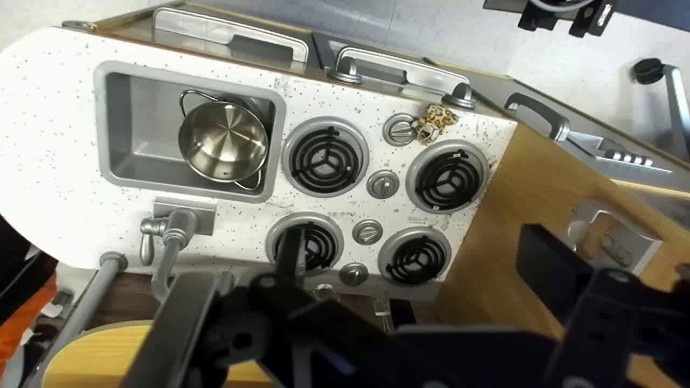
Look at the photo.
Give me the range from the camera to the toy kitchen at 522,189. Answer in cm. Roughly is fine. About 58 centimeters.
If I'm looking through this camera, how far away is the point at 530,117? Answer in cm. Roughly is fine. About 67 centimeters.
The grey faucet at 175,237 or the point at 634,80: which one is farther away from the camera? The point at 634,80.
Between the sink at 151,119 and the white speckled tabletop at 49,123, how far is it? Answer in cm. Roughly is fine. About 13 centimeters.
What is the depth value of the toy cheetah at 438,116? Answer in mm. About 578 millimeters.
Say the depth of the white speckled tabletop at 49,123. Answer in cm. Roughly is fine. About 54 centimeters.
